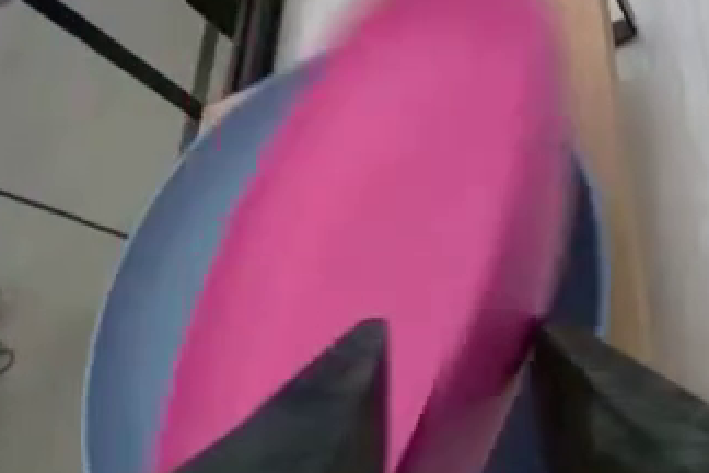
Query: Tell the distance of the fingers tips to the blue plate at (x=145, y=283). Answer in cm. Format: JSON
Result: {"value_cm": 18.3}
